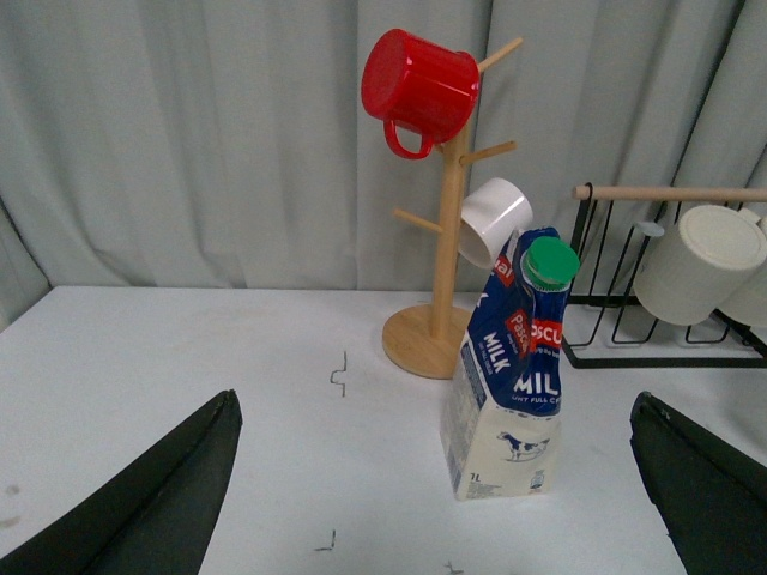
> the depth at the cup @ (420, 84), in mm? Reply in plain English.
The estimated depth of the cup @ (420, 84) from the camera is 348 mm.
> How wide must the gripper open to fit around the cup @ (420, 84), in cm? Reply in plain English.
For the cup @ (420, 84), the width is 9.0 cm.
